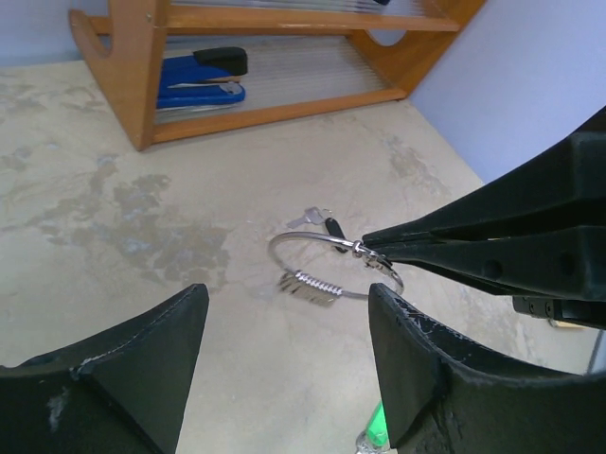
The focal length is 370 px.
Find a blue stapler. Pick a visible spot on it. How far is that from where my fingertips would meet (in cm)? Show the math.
Where the fingertips would meet: pixel (287, 292), depth ≈ 14.8 cm
Blue stapler: pixel (201, 79), depth ≈ 43.1 cm
Ahead = object depth − fingertip depth = 43.1 − 14.8 = 28.3 cm
Right of the fingertips ≈ -11.7 cm
Down from the fingertips ≈ -20.2 cm
Distance = √(ahead² + right² + down²) = √(28.3² + (-11.7)² + (-20.2)²) = 36.7 cm
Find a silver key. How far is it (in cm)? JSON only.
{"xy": [314, 215], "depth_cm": 45.6}
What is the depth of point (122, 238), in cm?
34.1
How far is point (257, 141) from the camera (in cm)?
47.7
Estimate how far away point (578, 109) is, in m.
0.558
